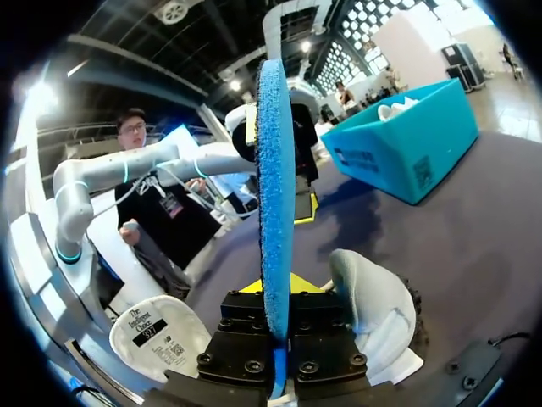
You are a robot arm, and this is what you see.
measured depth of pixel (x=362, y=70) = 187 inches
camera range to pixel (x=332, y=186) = 21 inches
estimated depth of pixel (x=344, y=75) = 208 inches
